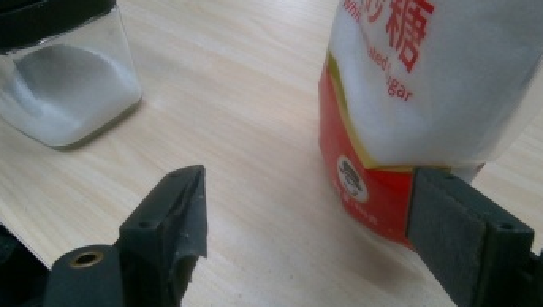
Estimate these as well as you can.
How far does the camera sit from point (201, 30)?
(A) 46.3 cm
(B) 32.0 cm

B

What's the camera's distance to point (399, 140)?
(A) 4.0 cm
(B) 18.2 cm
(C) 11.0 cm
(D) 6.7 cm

C

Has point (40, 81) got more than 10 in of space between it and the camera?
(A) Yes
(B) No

B

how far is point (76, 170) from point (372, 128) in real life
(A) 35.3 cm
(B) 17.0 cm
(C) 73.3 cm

B

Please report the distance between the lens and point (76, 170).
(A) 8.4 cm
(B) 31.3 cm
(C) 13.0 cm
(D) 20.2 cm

D

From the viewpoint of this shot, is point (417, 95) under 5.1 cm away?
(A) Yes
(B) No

B

